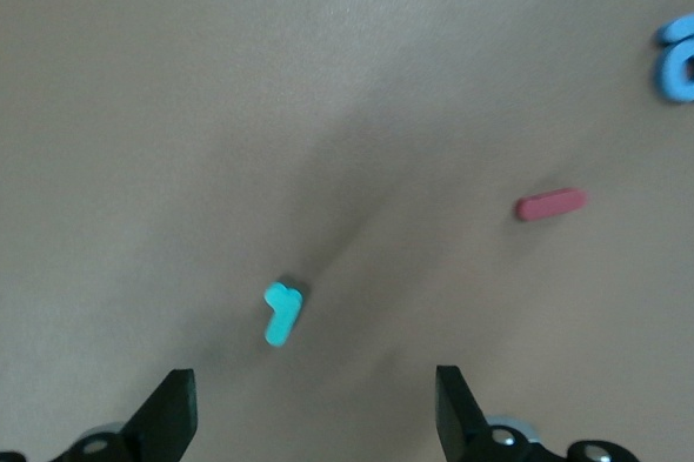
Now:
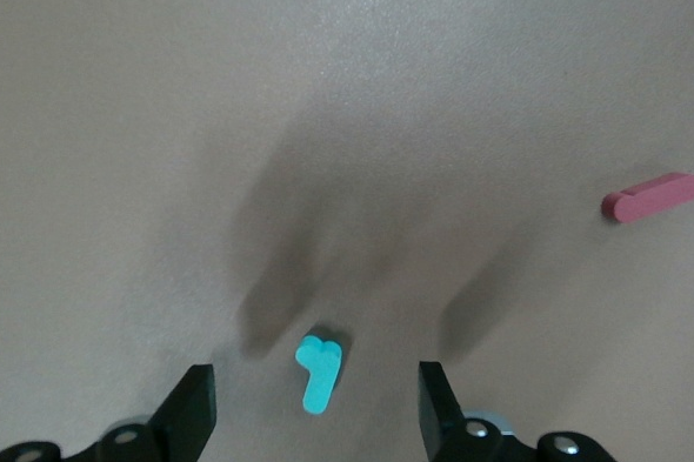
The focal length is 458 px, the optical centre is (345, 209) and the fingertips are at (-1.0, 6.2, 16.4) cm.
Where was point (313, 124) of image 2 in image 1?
[301, 113]
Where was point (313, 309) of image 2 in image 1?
[282, 262]
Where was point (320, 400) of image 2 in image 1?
[280, 334]
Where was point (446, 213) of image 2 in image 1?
[397, 198]
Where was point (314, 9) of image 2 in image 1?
[314, 25]
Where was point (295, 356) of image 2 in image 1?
[264, 297]
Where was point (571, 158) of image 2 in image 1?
[494, 166]
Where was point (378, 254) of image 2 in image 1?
[341, 225]
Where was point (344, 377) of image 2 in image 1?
[302, 318]
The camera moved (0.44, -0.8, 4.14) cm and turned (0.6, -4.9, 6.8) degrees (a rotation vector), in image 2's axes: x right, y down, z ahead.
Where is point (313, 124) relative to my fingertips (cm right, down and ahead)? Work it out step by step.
Same point in image 1: (301, 113)
Lens distortion: small
Corrected for the turn = (301, 113) rotated by (-0.6, 4.9, -6.8) degrees = (330, 122)
Shift in x = 330 - 313 = 17 px
Pixels from centre = 330 - 345 = -15 px
Depth = (focal length * move right - pixels from centre * move ahead) / shift = (458 * 0.44 - (-15) * 4.14) / 17 = (201.52 - (-62.1)) / 17 = 263.62 / 17 = 15.5 cm
Right of the camera = (x - centre x) * depth / focal length = (313 - 345) * 15.5 / 458 = -1.1 cm
Down from the camera = (y - centre y) * depth / focal length = (124 - 209) * 15.5 / 458 = -2.9 cm
Offset = (right, down, depth) - fingertips = (-1.1, -2.9, 15.5) - (-1.0, 6.2, 16.4) = (-0.1, -9.1, -0.9) cm
Would the fingertips close on that exact spot? no
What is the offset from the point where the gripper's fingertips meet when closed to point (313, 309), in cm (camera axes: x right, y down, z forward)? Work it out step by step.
Same point in image 1: (282, 262)
Lens distortion: small
Corrected for the turn = (282, 262) rotated by (-0.6, 4.9, -6.8) degrees = (328, 271)
Shift in y = 271 - 309 = -38 px
Pixels from centre = 271 - 209 = 62 px
Depth = (focal length * move down - pixels from centre * move ahead) / shift = (458 * (-0.8) - 62 * 4.14) / (-38) = (-366.4 - 256.68) / (-38) = -623.08 / (-38) = 16.4 cm
Right of the camera = (x - centre x) * depth / focal length = (313 - 345) * 16.4 / 458 = -1.1 cm
Down from the camera = (y - centre y) * depth / focal length = (309 - 209) * 16.4 / 458 = 3.6 cm
Offset = (right, down, depth) - fingertips = (-1.1, 3.6, 16.4) - (-1.0, 6.2, 16.4) = (-0.1, -2.6, 0.0) cm
Would the fingertips close on that exact spot? no
